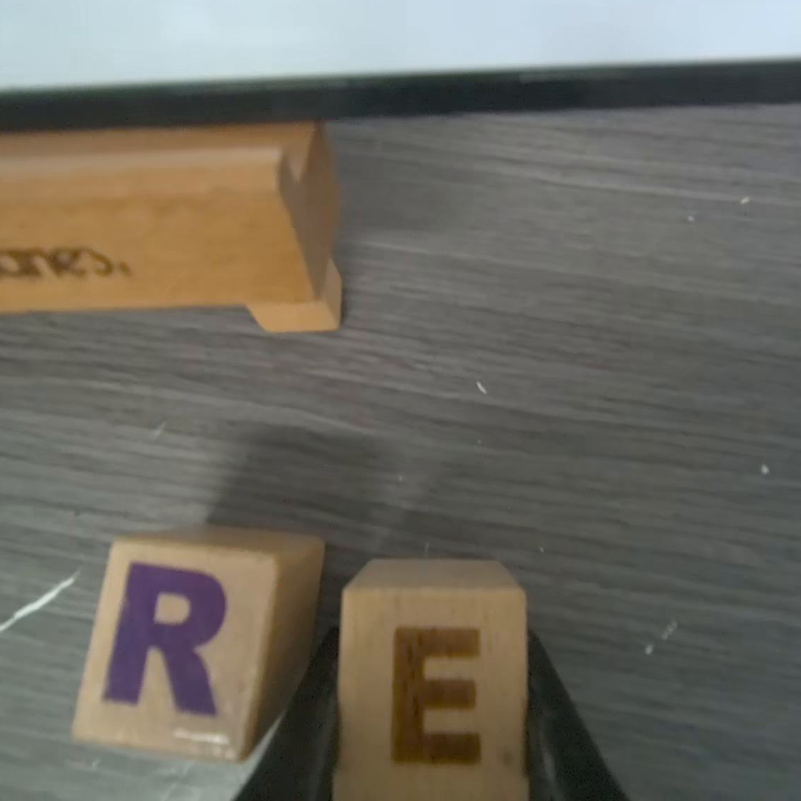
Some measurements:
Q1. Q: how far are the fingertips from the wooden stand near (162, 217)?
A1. 88 millimetres

